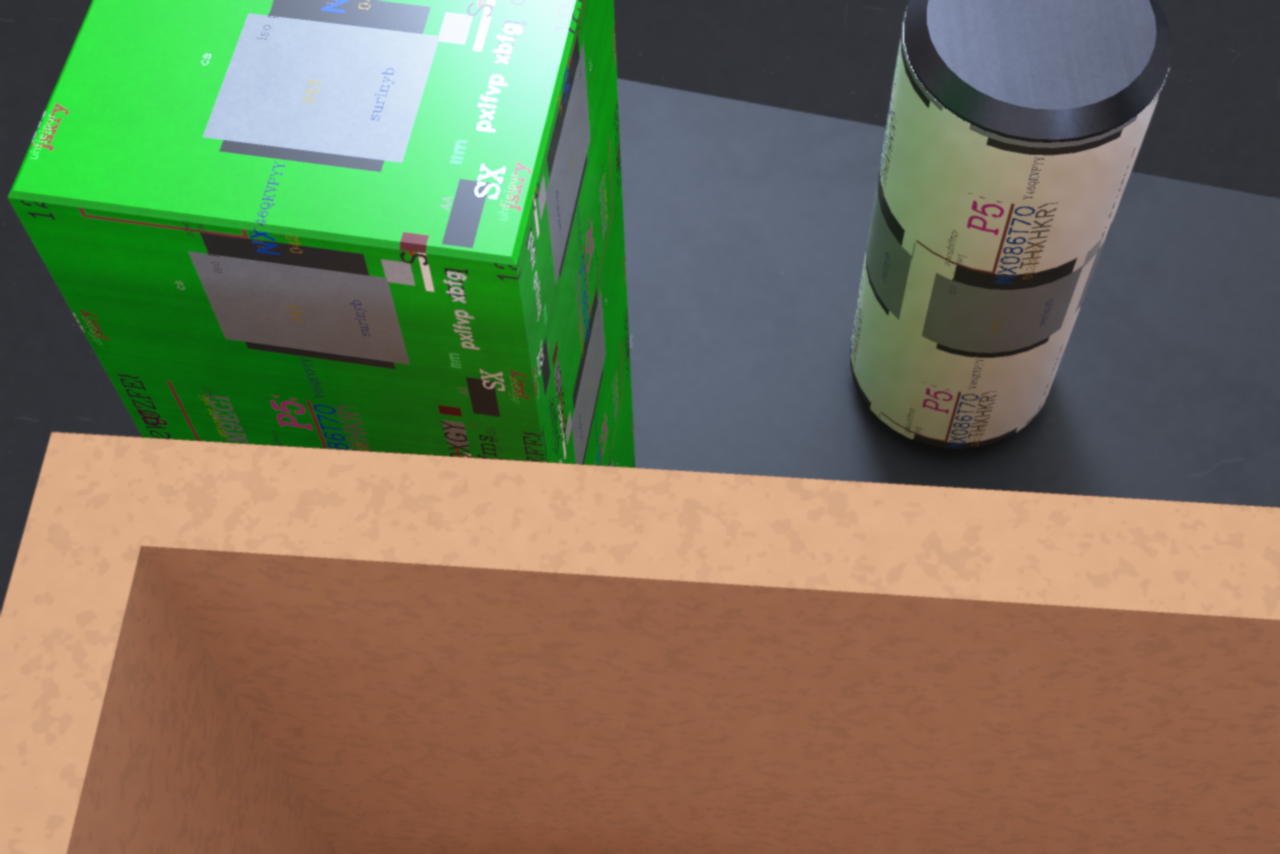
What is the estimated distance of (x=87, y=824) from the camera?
0.18 m

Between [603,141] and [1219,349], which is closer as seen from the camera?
[603,141]

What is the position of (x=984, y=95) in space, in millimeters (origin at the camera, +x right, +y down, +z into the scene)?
(66, -64, 333)

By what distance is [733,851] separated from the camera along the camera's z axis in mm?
285

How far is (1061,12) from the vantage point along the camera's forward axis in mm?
342

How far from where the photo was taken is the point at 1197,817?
250 millimetres

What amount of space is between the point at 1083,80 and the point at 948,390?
10.2 cm

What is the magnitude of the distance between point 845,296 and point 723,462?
0.201 feet

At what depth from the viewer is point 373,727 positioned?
0.24 m

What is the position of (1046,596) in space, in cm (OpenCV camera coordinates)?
(4.4, 1.9, 18.9)

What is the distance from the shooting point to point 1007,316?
38.7 centimetres

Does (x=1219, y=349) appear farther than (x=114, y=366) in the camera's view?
Yes

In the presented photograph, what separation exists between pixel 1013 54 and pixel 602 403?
0.10 m

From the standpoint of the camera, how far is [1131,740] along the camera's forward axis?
0.734 feet

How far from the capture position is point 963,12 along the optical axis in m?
0.34

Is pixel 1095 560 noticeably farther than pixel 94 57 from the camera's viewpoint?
No

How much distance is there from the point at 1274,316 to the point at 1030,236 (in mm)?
138

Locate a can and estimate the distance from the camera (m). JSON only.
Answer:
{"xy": [996, 204], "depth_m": 0.352}
